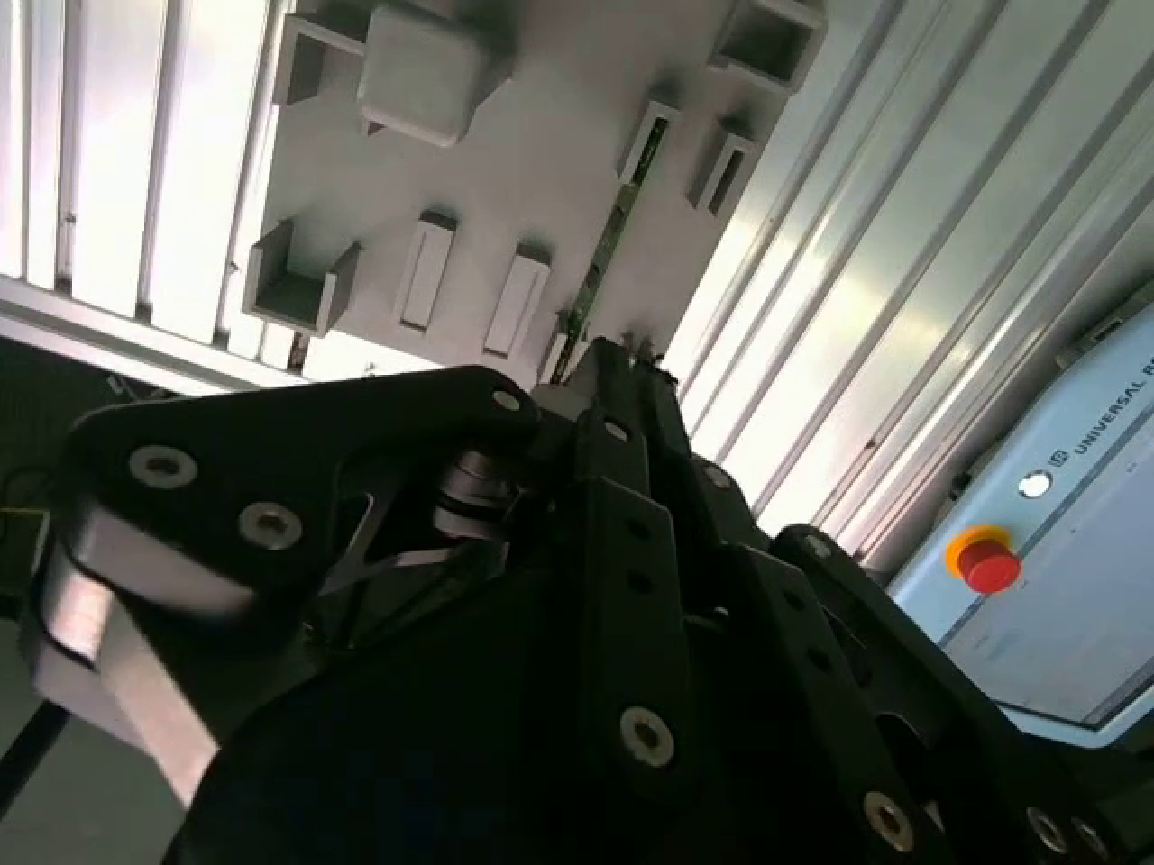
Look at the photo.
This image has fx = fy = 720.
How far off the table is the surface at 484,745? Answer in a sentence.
The surface at 484,745 is 0.31 m above the table.
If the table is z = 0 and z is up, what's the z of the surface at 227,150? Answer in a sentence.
Relative to the table, the height of the surface at 227,150 is 0.00 m.
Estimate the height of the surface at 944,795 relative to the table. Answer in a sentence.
Measured up from the table, the surface at 944,795 is at 0.30 m.
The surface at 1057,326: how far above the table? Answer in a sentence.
The surface at 1057,326 is 0.00 m above the table.
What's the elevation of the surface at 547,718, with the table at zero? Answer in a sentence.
The surface at 547,718 is 0.30 m above the table.
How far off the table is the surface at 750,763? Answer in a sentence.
The surface at 750,763 is 0.30 m above the table.
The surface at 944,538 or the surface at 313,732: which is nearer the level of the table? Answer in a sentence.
Of the surface at 944,538 and the surface at 313,732, the surface at 944,538 is lower.
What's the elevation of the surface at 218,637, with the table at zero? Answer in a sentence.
Measured up from the table, the surface at 218,637 is at 0.30 m.
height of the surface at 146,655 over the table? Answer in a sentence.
The surface at 146,655 is 0.30 m above the table.
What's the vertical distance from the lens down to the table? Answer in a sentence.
The camera is 0.35 m above the table.
